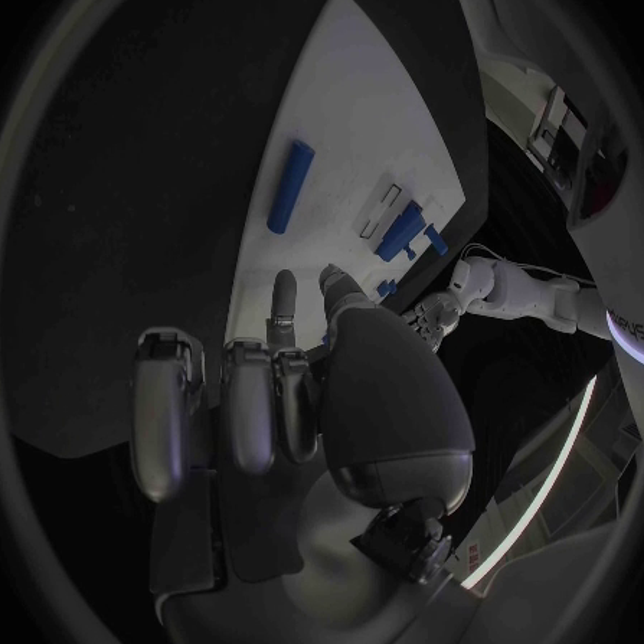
For this image, determine the depth of the surface at (x=179, y=202).
8.7 cm or so.

The surface at (x=163, y=179) closer than 20 cm to the lens?
Yes.

how far between the surface at (x=421, y=239) and the surface at (x=163, y=179)
About 35.7 cm.

